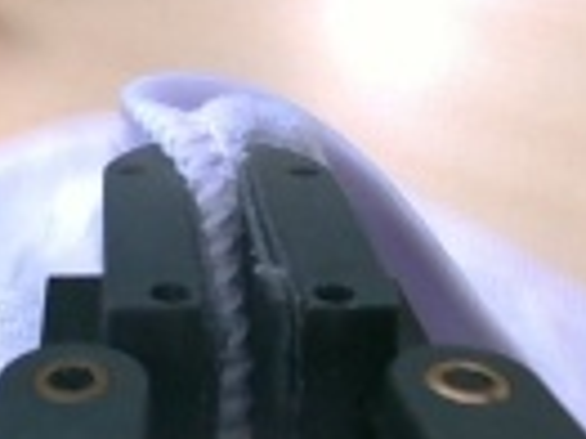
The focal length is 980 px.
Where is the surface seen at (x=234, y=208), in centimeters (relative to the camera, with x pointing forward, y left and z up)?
(10.5, 0.7, 0.1)

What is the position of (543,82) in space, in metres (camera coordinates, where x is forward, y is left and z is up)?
(0.387, -0.093, 0.052)

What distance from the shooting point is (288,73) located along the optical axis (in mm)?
419

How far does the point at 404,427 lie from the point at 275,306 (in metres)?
0.017

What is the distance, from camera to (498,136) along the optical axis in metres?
0.371

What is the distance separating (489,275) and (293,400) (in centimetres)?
24.2

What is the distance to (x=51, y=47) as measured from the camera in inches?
18.47

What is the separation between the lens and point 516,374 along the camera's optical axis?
7.6 cm

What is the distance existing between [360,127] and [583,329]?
0.125 m

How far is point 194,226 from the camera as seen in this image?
91mm

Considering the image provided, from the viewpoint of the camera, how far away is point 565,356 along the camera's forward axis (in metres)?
0.288

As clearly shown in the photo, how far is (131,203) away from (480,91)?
12.24 inches

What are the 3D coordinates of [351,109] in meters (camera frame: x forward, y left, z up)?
(0.395, -0.022, 0.044)

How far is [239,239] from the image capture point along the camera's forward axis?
0.098 meters

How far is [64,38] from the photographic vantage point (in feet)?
1.546

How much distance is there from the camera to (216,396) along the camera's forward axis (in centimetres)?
8.5

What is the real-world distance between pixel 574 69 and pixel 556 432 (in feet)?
1.116
